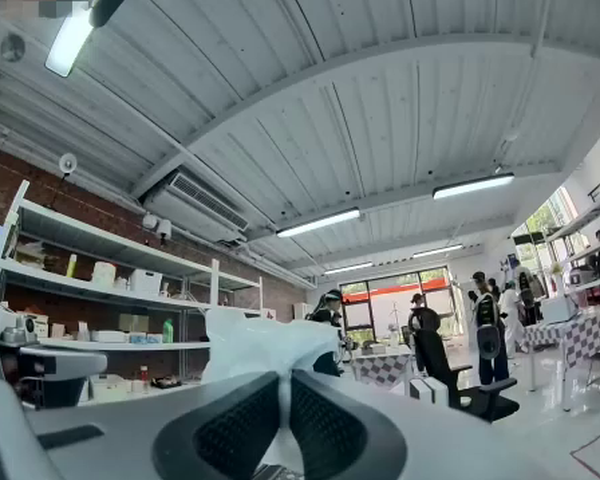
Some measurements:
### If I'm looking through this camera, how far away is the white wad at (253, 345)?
I'd estimate 10.8 centimetres.

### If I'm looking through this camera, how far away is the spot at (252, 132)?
I'd estimate 185.1 centimetres.

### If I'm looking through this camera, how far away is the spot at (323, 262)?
I'd estimate 479.9 centimetres.

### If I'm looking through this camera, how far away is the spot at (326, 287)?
I'd estimate 550.0 centimetres.

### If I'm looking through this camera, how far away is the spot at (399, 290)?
I'd estimate 505.7 centimetres.

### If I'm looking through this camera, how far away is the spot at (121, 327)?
I'd estimate 129.0 centimetres.

